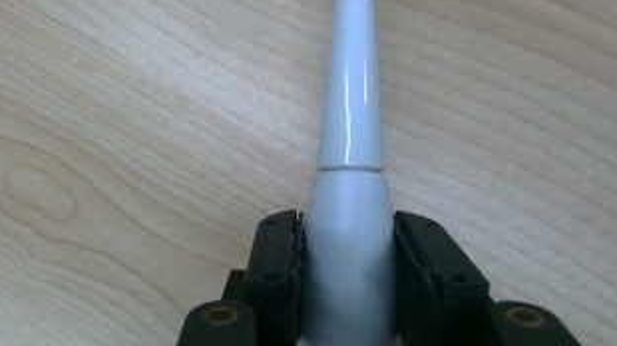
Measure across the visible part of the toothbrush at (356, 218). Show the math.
Physical span ≈ 1.8 cm
Edge pixels: (305, 218), (393, 218)
Span in pixels = 393 − 305 = 88 px
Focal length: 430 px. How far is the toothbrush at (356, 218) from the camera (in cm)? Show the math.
Distance = focal length × physical span / span in pixels = 430 × 1.8 / 88 = 8.8 cm
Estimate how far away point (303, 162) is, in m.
0.121
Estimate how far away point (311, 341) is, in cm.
8.7
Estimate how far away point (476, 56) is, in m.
0.119
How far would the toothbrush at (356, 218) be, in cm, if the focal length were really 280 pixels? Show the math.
Distance = focal length × physical span / span in pixels = 280 × 1.8 / 88 = 5.7 cm
